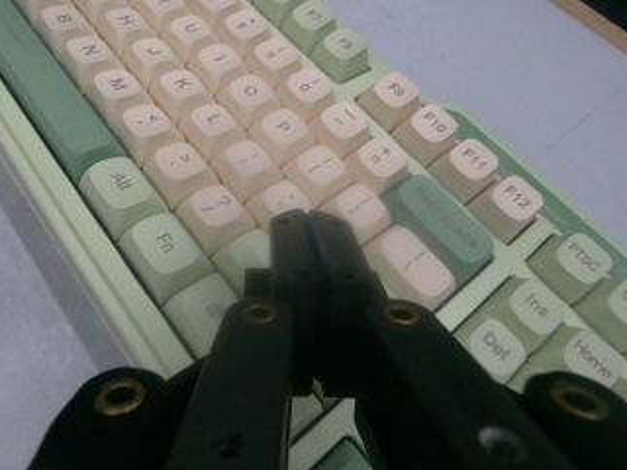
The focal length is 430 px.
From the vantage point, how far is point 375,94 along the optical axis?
16.0cm

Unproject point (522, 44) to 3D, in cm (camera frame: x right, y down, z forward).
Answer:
(13.6, -12.5, 29.2)

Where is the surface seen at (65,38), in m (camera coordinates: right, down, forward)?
(-0.086, -0.069, 0.140)

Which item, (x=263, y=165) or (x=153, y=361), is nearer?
(x=153, y=361)

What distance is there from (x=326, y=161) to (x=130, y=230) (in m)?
0.065

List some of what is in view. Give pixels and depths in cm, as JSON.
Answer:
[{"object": "backspace key", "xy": [441, 228], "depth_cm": 13.6}]

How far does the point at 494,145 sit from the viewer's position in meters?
0.171

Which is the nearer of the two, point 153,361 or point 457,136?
point 153,361

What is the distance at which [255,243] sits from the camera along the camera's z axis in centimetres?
11.8

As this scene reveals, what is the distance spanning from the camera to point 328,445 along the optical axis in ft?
0.342

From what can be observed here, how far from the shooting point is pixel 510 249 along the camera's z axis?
0.147 m

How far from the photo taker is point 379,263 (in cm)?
12.8

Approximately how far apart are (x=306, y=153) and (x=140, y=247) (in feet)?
0.202

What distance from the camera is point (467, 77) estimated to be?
9.95 inches

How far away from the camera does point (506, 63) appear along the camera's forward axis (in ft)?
0.894

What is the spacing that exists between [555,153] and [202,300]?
21.2 cm

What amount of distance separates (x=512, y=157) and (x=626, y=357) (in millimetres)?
77

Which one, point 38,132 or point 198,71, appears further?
point 198,71
